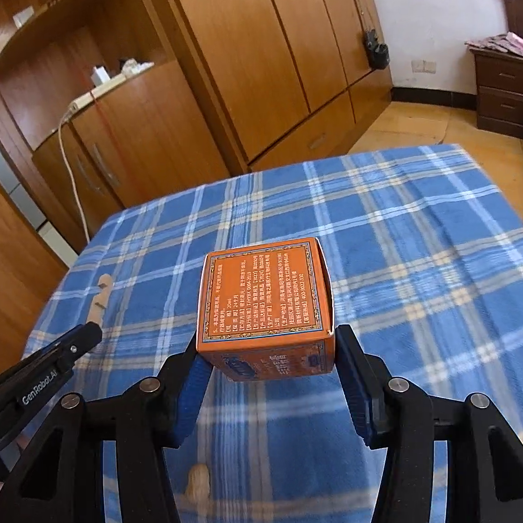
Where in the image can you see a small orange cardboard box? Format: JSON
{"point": [266, 297]}
